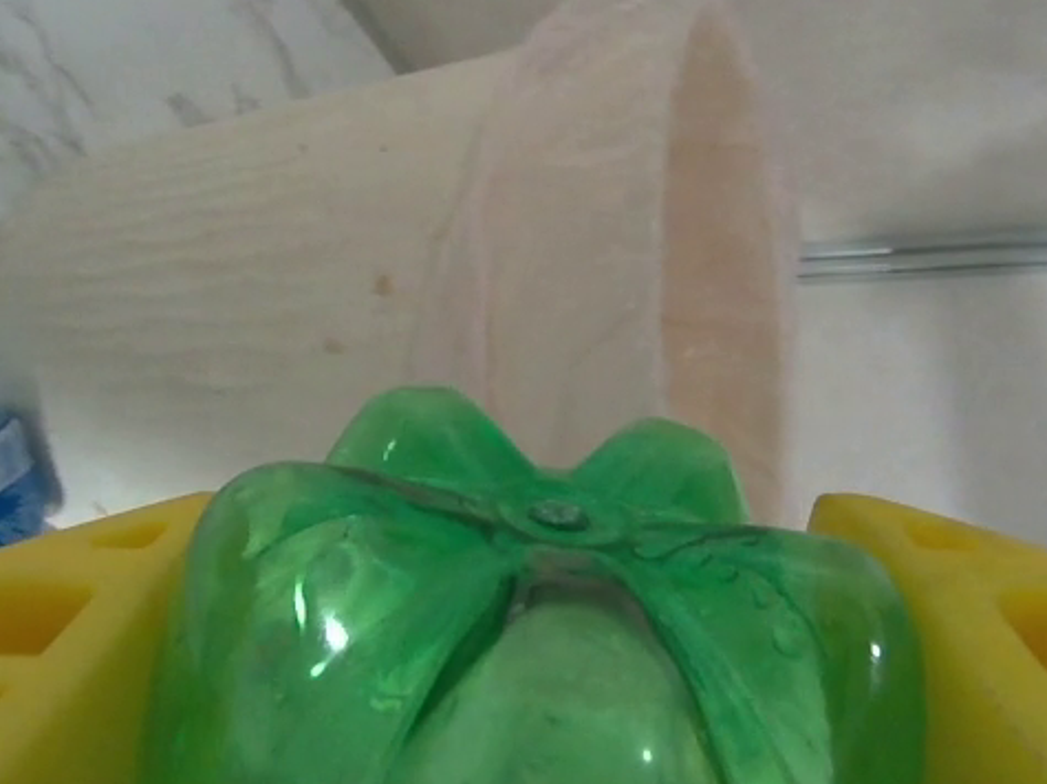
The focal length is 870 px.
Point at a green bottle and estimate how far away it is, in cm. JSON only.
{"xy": [424, 617], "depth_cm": 6.7}
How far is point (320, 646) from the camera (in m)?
0.066
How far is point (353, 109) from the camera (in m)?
0.314
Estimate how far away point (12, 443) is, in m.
0.308
